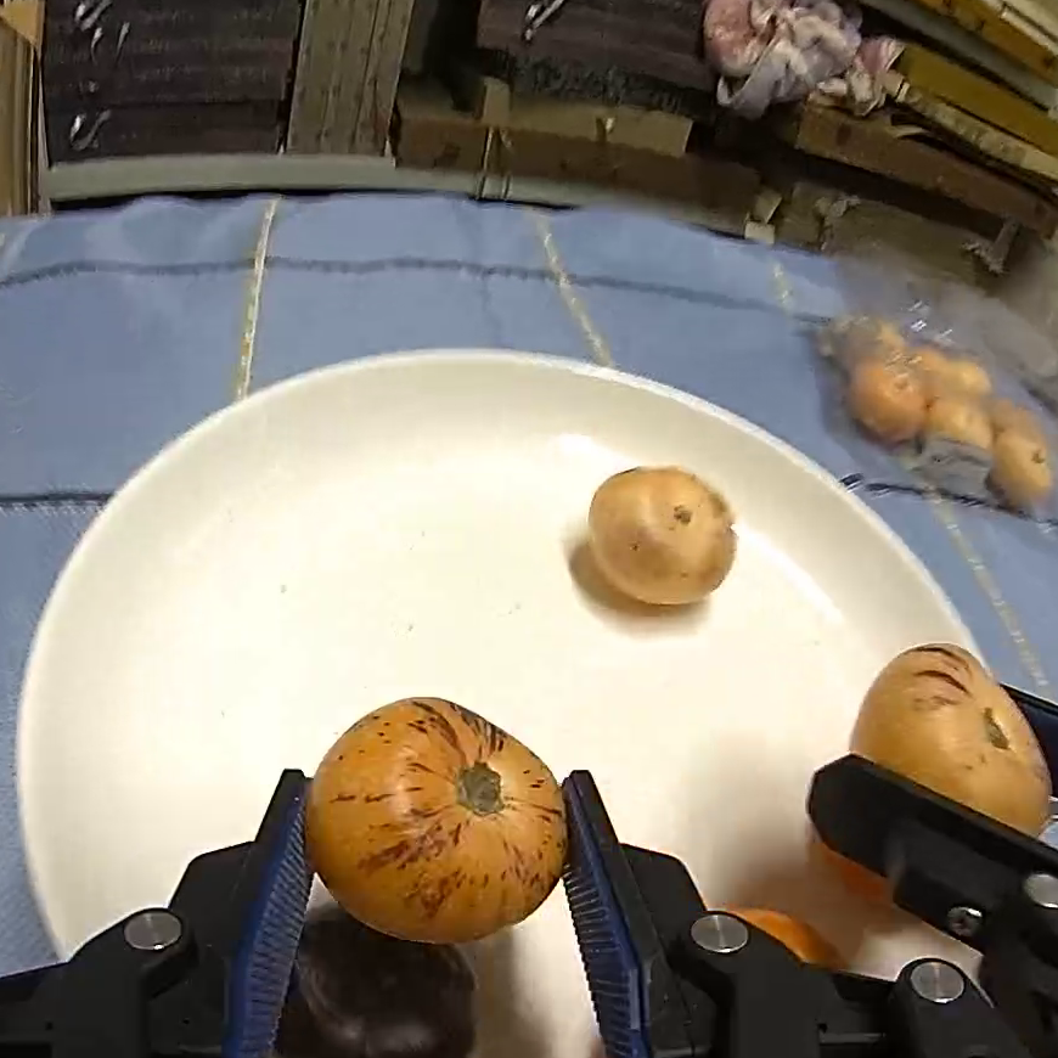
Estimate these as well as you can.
Is the claim 'the white plate seen at (142, 624) is not on the left side of the photo' correct?
Answer: No.
If y coordinates were measured upward from the bottom edge of the photo, which of the dark fruit seen at (375, 1007) or the striped orange fruit seen at (437, 834) would have the smaller y?
Answer: The dark fruit.
